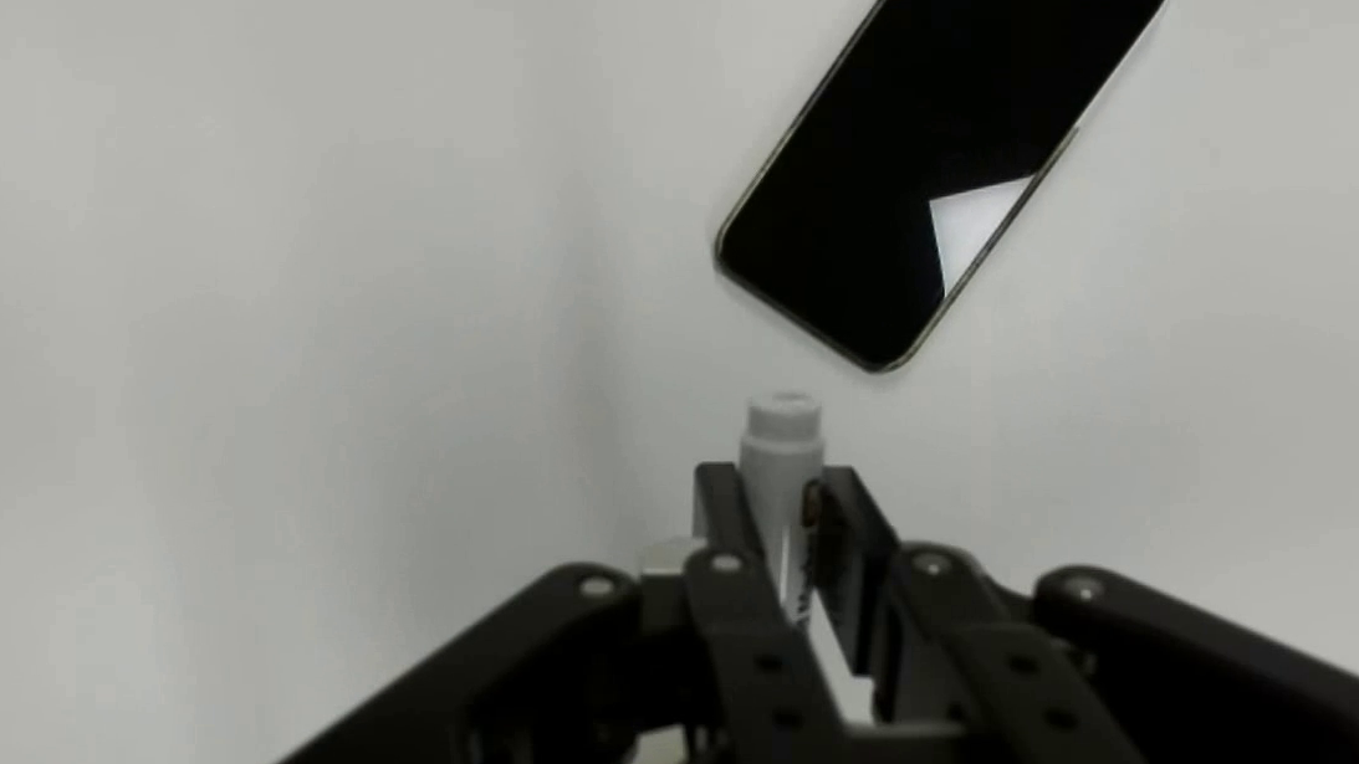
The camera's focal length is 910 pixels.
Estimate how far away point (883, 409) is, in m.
0.300
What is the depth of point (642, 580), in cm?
13.3
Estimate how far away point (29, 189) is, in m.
0.355
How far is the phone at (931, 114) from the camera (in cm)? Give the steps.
True size ~ 7.5 cm
Edges: (842, 53), (1036, 187)
Size in pixels = sqrt((1036 - 842)**2 + (187 - 53)**2) = 236 px
Depth = focal length * true size / size in pixels = 910 * 7.5 / 236 = 28.9 cm
